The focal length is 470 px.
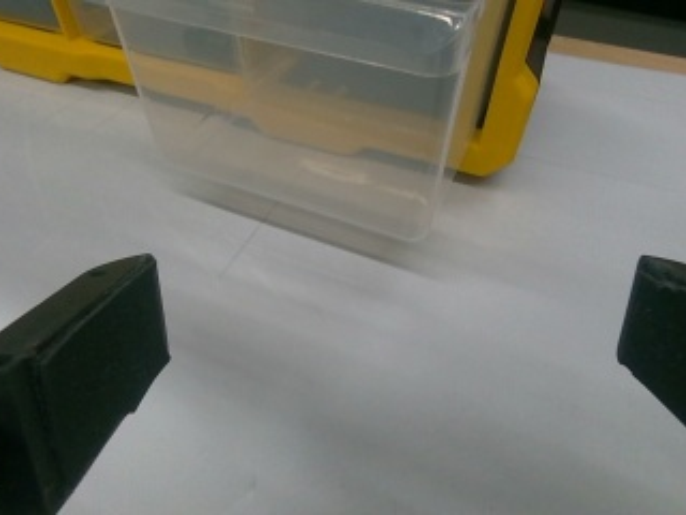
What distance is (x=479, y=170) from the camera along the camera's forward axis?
0.693 ft

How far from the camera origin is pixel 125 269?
0.258ft

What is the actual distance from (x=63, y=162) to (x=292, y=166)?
138 millimetres

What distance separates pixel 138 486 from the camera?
12.8 centimetres

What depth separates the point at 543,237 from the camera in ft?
0.652

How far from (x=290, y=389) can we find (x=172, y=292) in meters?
0.061

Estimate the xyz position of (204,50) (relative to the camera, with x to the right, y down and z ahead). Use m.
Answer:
(-0.042, -0.064, 0.144)

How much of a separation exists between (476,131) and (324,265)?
3.60 inches

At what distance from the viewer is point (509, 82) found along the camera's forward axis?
18.3cm

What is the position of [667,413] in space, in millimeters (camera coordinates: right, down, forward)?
(103, 49, 144)

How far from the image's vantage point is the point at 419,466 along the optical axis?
13.3cm

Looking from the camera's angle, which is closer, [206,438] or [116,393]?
[116,393]

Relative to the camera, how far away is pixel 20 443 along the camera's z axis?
55 mm

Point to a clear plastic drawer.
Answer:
(307,129)

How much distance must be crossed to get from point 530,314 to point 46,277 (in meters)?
0.183

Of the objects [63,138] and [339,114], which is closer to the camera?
[339,114]

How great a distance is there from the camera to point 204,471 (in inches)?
5.16

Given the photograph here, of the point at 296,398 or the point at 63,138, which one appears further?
the point at 63,138
